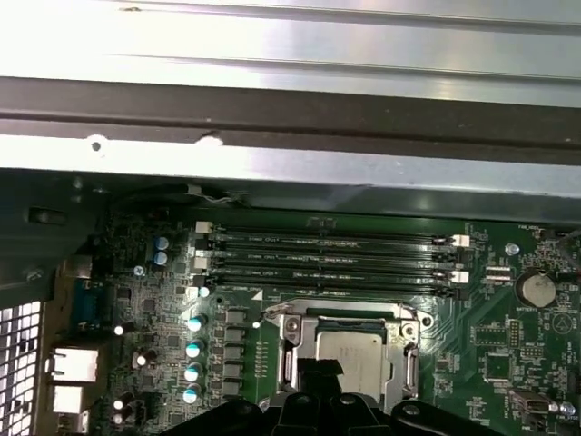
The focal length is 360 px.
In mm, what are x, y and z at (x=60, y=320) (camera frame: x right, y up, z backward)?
(-126, -53, -194)

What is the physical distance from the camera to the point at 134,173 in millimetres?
74

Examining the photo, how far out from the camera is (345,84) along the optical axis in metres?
0.25

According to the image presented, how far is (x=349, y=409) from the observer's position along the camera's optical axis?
0.342 feet

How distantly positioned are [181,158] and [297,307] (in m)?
0.16

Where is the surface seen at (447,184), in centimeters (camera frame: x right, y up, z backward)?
(3.2, 0.8, -7.4)

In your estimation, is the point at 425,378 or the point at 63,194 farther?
the point at 425,378

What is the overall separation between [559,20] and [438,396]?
0.26 metres

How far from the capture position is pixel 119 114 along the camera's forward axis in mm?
72

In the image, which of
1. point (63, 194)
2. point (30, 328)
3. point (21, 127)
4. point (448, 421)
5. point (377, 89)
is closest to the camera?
point (21, 127)

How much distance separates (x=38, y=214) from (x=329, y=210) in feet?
0.48

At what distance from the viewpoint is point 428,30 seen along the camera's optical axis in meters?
0.25

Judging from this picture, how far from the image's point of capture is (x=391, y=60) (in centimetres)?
24.9

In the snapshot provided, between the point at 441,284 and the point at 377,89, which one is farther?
the point at 377,89

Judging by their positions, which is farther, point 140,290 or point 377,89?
point 377,89

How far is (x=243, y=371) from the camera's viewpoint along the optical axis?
21.6 cm

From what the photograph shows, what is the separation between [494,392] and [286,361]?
0.421 feet

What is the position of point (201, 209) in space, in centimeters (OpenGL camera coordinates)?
(-5.4, 0.8, -21.6)

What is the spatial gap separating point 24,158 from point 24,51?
0.24 meters

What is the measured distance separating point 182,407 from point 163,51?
0.24 m

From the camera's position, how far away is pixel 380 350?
8.24 inches

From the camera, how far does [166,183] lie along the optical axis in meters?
0.17

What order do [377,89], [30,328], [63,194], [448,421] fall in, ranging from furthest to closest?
[377,89] > [30,328] > [63,194] > [448,421]
